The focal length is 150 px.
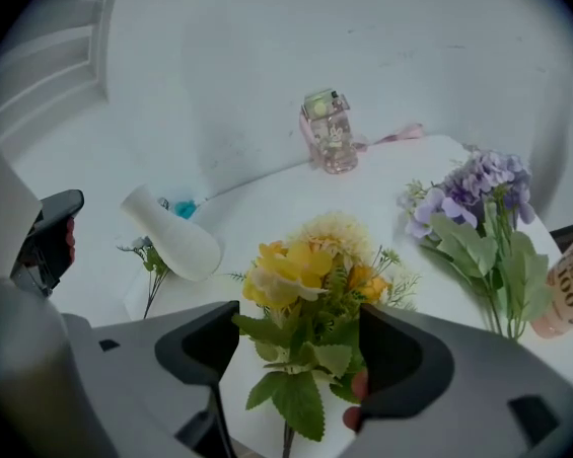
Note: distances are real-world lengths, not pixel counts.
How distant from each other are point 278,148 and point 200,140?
0.316 meters

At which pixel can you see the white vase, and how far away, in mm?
(174, 241), 232 mm

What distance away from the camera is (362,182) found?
0.274 m

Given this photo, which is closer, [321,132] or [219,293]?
[219,293]

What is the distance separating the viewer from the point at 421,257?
0.439 feet

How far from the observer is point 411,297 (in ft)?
0.378

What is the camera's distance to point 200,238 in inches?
10.60

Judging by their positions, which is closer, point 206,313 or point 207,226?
point 206,313

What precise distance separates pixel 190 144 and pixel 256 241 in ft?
1.787

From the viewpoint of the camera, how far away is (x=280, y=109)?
0.379m

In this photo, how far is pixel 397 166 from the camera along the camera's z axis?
0.260 metres

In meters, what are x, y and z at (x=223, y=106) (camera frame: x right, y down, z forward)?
(-0.205, -0.389, 0.397)

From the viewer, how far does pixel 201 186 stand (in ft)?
2.263

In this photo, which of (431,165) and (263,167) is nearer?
(431,165)

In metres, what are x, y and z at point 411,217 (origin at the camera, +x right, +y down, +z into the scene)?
(0.127, -0.012, 0.129)

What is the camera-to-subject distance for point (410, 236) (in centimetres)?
15.7

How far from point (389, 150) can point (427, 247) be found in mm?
300

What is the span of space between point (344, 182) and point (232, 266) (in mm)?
278
